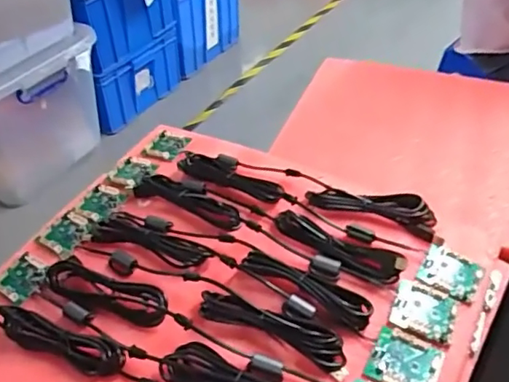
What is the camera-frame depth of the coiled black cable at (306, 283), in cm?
56.7
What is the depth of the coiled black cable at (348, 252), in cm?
61.1
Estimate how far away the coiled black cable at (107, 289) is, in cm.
59.6
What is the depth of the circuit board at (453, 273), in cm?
58.3
